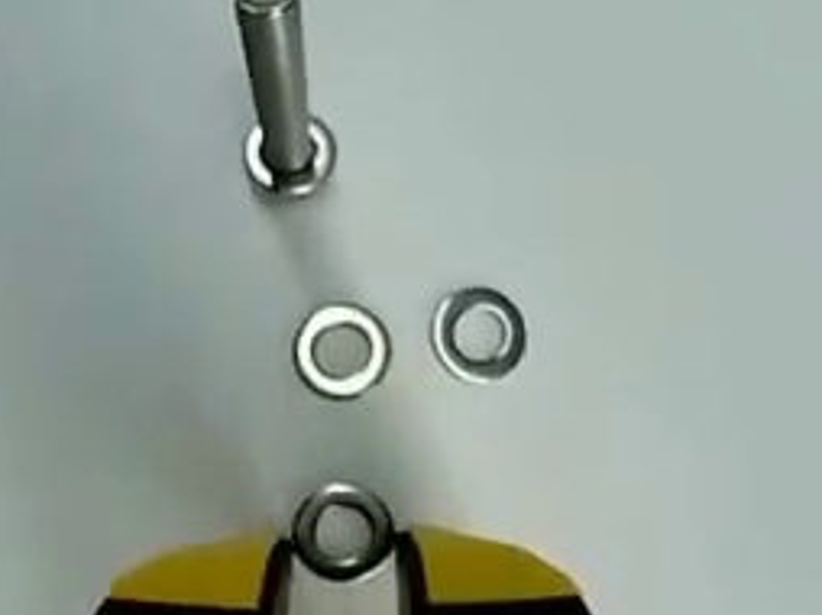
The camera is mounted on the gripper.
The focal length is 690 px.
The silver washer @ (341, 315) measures 2.0 centimetres across.
